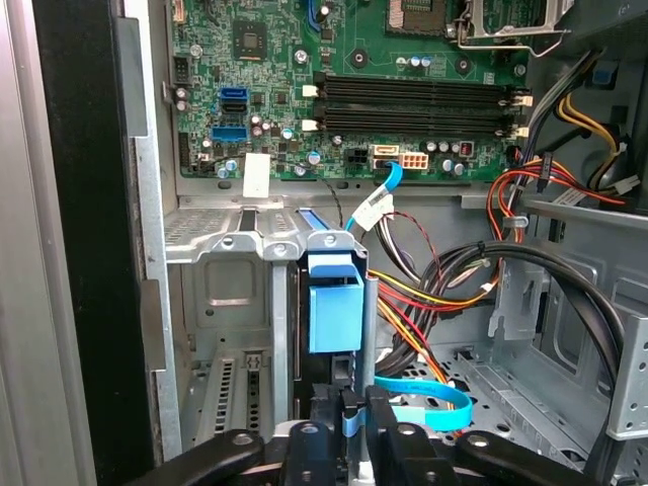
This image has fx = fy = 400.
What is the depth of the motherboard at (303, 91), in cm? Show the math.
Physical size: about 23.7 cm
Edge pixels: (173, 91), (527, 91)
Apparent size = 527 - 173 = 354 px
Depth = focal length * physical size / apparent size = 400 * 23.7 / 354 = 26.8 cm
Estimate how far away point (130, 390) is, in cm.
12.8
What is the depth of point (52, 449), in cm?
31.1
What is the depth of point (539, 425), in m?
0.250
